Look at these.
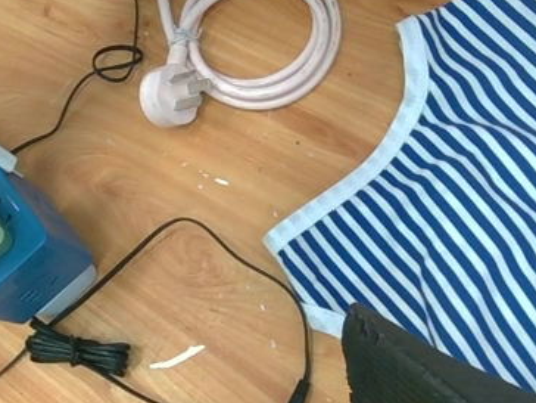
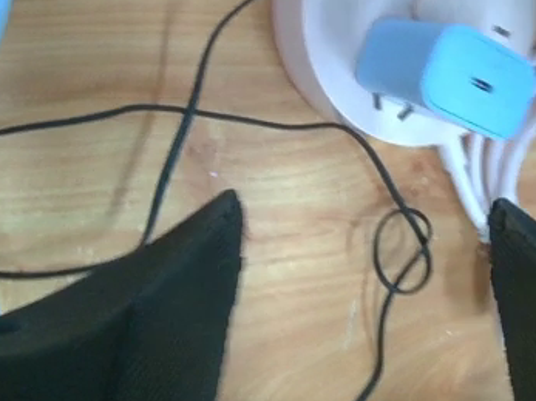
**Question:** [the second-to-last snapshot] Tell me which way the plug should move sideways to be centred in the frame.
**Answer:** Right

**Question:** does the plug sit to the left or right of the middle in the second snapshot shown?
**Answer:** Right

